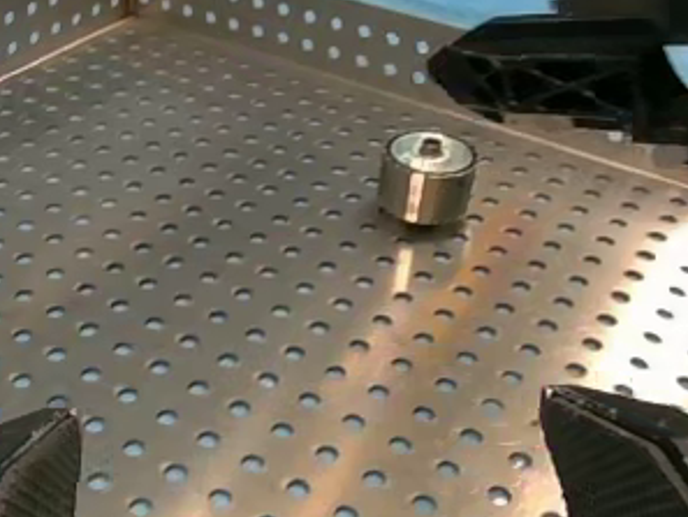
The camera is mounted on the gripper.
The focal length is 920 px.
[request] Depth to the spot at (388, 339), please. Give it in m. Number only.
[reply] 0.311
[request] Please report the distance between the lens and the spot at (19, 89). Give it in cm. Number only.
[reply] 43.3
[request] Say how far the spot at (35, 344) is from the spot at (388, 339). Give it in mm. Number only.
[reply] 117
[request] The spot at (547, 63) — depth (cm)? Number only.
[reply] 26.9
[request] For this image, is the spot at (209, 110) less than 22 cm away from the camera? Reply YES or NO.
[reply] NO
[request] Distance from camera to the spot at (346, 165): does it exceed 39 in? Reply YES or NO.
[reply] NO
